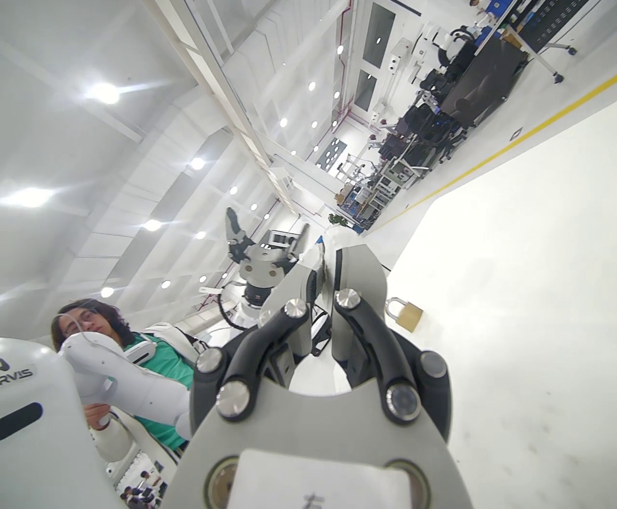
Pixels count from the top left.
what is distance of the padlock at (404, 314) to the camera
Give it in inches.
Approx. 15.6in
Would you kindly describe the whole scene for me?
This is a tilted view from a robot's gripper in a large, bright indoor space with a high white ceiling and many lights. A small brass-coloured item rests on a white surface to the right, while a person with dark hair is at the lower left beside white robotic equipment. Desks, chairs and other equipment can be seen in the background.
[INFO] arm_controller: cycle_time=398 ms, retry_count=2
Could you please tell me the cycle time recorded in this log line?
398 ms
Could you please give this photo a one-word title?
Robotics
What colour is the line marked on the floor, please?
Bright yellow
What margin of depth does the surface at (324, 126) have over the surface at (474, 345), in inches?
Approx. 248.5in
